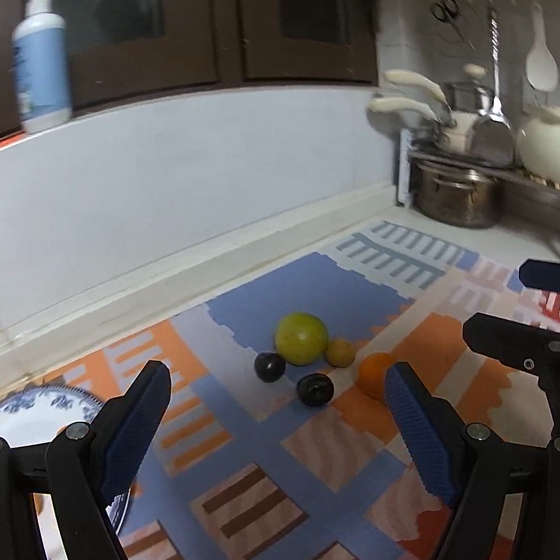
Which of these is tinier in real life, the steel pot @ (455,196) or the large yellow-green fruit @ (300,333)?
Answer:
large yellow-green fruit
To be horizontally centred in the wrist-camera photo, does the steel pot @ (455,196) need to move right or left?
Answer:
left
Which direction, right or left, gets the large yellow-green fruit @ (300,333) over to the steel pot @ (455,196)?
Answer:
right
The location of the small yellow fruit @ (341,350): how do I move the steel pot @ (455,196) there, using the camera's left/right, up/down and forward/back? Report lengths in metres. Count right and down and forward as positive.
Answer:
[-0.27, 0.22, -0.24]
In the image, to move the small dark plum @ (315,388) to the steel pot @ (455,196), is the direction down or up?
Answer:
up
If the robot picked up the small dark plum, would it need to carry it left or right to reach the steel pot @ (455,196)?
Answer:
right
